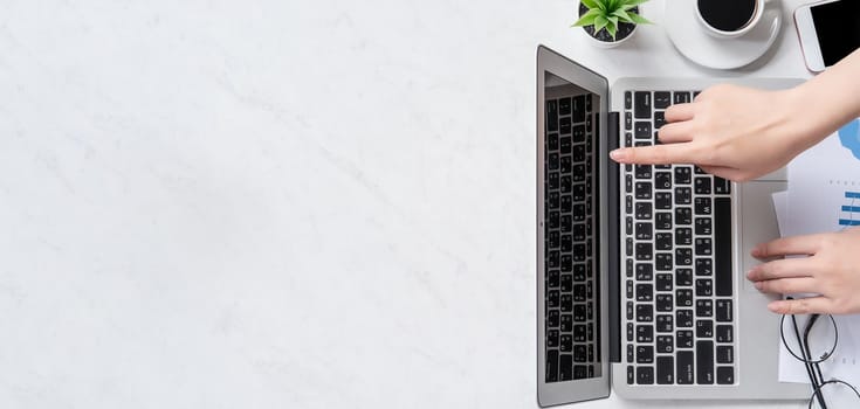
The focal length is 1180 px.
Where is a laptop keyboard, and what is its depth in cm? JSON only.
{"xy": [674, 262], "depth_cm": 109.9}
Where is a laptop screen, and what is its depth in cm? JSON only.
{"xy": [571, 233], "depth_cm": 109.3}
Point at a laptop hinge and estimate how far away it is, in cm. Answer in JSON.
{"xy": [613, 241], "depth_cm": 109.8}
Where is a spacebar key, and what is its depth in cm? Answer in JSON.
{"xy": [722, 247], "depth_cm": 109.8}
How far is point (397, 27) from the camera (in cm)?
115.7
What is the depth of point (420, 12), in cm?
115.7
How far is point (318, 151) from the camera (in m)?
1.16
